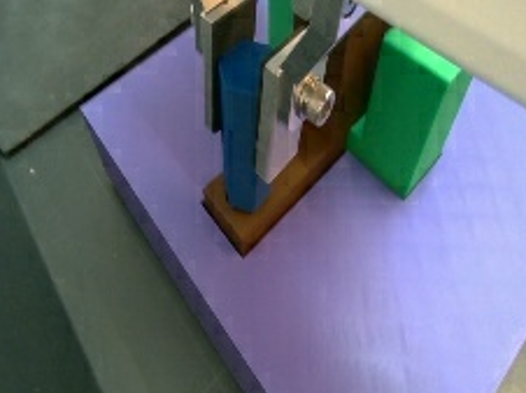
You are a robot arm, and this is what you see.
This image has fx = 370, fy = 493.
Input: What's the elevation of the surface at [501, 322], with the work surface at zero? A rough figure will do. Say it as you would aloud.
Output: Fifty-three millimetres
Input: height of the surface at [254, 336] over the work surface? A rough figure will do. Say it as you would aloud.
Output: Fifty-two millimetres
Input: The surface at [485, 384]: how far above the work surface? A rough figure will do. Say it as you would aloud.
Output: Fifty-three millimetres
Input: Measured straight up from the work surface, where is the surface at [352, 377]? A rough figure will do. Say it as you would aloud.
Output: Fifty-two millimetres
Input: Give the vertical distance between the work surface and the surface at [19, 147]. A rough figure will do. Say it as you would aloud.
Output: Zero millimetres
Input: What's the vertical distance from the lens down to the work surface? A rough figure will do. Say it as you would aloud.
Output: Two hundred two millimetres
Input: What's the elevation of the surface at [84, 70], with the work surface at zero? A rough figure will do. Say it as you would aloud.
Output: Fifteen millimetres
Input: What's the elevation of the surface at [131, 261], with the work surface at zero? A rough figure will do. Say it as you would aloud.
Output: Zero millimetres
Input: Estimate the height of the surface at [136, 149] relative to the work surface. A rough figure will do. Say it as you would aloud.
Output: Fifty-three millimetres
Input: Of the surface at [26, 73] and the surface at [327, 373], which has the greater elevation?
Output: The surface at [327, 373]
